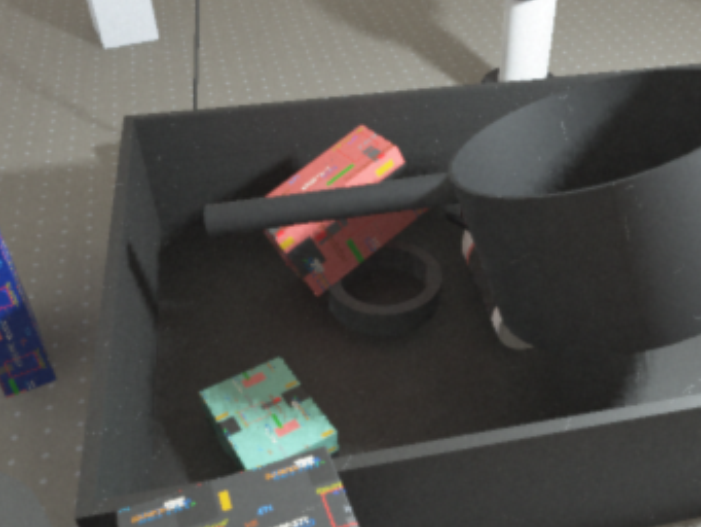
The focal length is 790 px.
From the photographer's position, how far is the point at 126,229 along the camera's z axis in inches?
23.10

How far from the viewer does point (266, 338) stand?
646mm

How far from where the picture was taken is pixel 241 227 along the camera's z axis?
541 mm

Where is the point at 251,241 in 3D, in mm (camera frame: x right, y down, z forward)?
(-91, -20, 746)

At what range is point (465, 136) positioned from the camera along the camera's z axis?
2.461ft

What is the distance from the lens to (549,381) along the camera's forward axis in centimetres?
59.3

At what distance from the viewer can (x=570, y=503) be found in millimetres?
459

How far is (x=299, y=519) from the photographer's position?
331 mm

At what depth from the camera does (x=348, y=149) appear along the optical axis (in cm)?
65.3

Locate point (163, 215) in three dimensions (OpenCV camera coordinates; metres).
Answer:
(-0.173, -0.045, 0.756)

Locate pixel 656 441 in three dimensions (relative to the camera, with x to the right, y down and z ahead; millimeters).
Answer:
(175, 102, 434)

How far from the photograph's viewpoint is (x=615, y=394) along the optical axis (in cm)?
58.0
